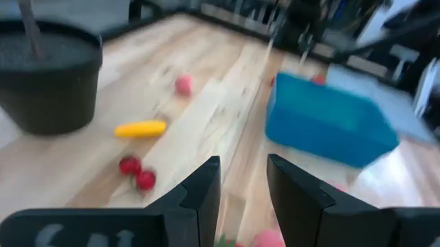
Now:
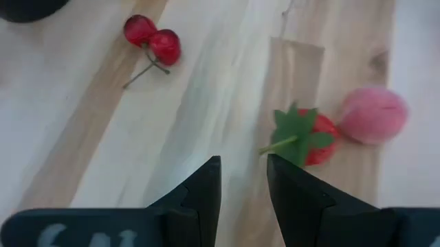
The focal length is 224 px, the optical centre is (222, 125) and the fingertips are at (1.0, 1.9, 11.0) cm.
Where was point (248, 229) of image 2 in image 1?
out of view
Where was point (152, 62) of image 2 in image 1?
[133, 187]
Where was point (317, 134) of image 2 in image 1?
out of view
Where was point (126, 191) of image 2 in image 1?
out of view
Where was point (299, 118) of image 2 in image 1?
[226, 244]
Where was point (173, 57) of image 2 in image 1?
[150, 186]
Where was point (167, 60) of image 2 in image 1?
[145, 187]
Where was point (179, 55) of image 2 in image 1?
[154, 186]
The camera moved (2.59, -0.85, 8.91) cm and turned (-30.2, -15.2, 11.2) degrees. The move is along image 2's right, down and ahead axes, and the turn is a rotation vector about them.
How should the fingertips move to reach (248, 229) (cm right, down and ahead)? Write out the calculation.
Same point in image 1: out of view, so can't triangulate
Estimated depth ≈ 13.0 cm
Right of the camera = (x − centre x) × depth ÷ focal length = (248 − 222) × 13.0 ÷ 224 = 1.5 cm
Down from the camera = (y − centre y) × depth ÷ focal length = (229 − 125) × 13.0 ÷ 224 = 6.0 cm
Offset = (right, down, depth) − fingertips = (1.5, 6.0, 13.0) − (1.0, 1.9, 11.0) = (0.5, 4.1, 2.0) cm
Between the fingers? no
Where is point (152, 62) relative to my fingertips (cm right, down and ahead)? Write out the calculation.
Same point in image 1: (133, 187)
Lens distortion: small
Without the rotation = (133, 187) rotated by (30.2, 15.2, -11.2) degrees = (200, 76)
Parallax in x = 200 − 152 = 48 px
Pixels from centre = 200 − 222 = -22 px
Depth = (focal length × move right − pixels from centre × move ahead) ÷ parallax = (224 × 2.59 − (-22) × 8.91) ÷ 48 = (580.16 − (-196.02)) ÷ 48 = 776.18 ÷ 48 = 16.2 cm
Right of the camera = (x − centre x) × depth ÷ focal length = (152 − 222) × 16.2 ÷ 224 = -5.1 cm
Down from the camera = (y − centre y) × depth ÷ focal length = (62 − 125) × 16.2 ÷ 224 = -4.6 cm
Offset = (right, down, depth) − fingertips = (-5.1, -4.6, 16.2) − (1.0, 1.9, 11.0) = (-6.1, -6.5, 5.2) cm
Between the fingers? no
